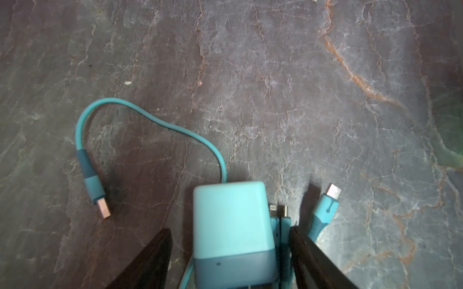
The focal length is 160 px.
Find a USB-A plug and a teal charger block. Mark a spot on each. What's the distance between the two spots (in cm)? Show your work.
USB-A plug: at (103, 208), depth ≈ 11.2 cm
Teal charger block: at (230, 210), depth ≈ 8.7 cm
Offset across the image ≈ 8.8 cm
Depth offset = 11.2 - 8.7 = 2.5 cm
Straight-line distance = sqrt(offset across the image^2 + depth offset^2) = sqrt(8.8^2 + 2.5^2) = 9.1 cm
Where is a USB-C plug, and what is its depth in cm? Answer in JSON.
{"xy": [333, 191], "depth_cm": 10.4}
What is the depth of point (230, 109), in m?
0.133
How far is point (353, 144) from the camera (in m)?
0.120
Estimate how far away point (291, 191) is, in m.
0.113
